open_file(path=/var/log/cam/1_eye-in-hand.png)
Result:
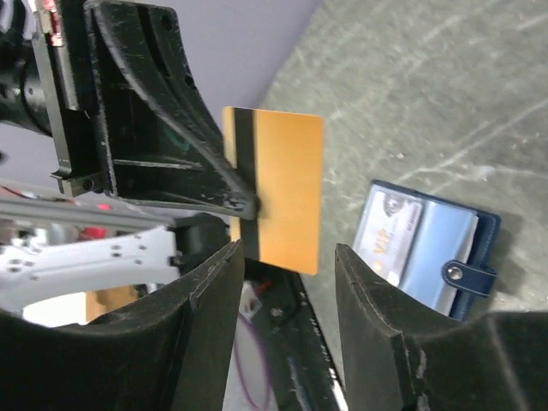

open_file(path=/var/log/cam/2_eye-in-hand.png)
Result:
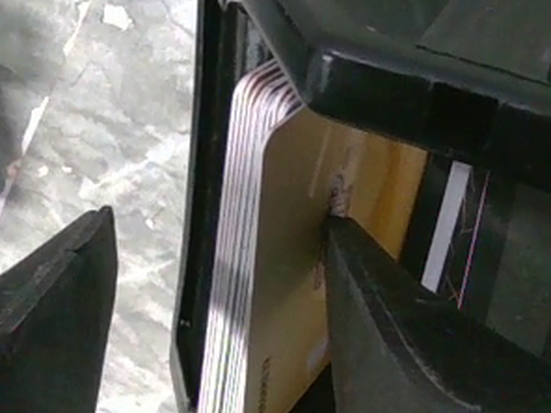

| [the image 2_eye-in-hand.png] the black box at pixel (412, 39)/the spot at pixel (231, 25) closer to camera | the black box at pixel (412, 39) |
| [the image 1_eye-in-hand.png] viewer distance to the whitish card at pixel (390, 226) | 368 millimetres |
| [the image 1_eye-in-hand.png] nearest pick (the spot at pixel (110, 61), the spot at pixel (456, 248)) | the spot at pixel (110, 61) |
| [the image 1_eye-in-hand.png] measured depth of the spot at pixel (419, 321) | 70 millimetres |
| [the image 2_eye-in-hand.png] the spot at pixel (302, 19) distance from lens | 86 millimetres |
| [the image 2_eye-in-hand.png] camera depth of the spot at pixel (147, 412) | 274 millimetres |
